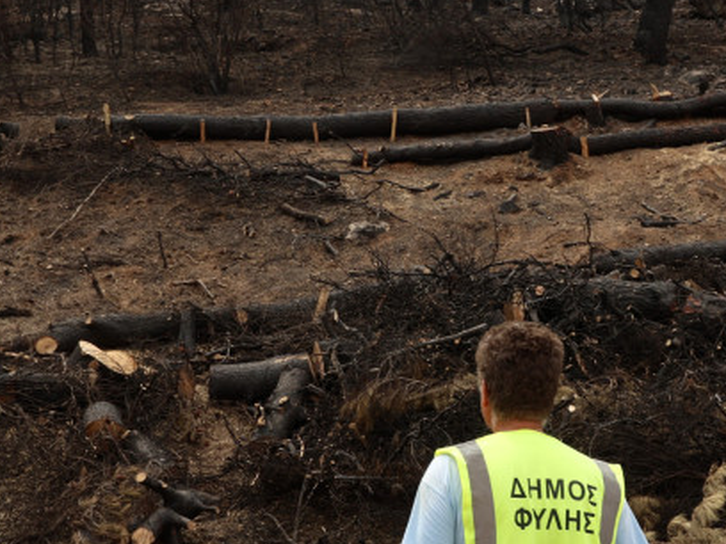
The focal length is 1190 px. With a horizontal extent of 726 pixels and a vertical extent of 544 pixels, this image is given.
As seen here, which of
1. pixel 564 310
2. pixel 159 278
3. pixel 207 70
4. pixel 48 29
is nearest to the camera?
pixel 564 310

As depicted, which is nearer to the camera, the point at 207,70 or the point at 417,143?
the point at 417,143

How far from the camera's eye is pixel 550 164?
12.9m

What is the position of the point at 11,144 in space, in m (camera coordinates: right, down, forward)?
(-3.92, -1.42, 13.59)

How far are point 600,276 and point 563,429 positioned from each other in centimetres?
204

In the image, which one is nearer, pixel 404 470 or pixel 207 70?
pixel 404 470

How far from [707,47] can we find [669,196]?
1058cm

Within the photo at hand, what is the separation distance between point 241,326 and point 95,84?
10.9 m

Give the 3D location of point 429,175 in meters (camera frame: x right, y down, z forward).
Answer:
(0.75, -1.08, 13.24)

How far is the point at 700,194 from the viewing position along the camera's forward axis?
11.8 metres

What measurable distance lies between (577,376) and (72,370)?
9.78 ft

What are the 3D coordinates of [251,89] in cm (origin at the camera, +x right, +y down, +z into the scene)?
(-166, -274, 1806)

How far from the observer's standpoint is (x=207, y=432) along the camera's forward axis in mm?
7052

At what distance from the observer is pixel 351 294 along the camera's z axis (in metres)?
7.99

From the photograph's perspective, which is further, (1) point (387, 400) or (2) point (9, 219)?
(2) point (9, 219)

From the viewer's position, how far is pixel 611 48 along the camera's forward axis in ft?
70.5

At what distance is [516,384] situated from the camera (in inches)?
99.7

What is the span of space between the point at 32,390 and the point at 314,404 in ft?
5.49

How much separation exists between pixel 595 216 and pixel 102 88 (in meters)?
9.11

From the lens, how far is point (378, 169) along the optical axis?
13289 millimetres

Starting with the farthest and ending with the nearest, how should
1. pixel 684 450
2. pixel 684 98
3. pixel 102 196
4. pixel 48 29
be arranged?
pixel 48 29 > pixel 684 98 > pixel 102 196 > pixel 684 450

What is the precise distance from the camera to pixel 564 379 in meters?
6.60

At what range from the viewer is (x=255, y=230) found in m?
11.7
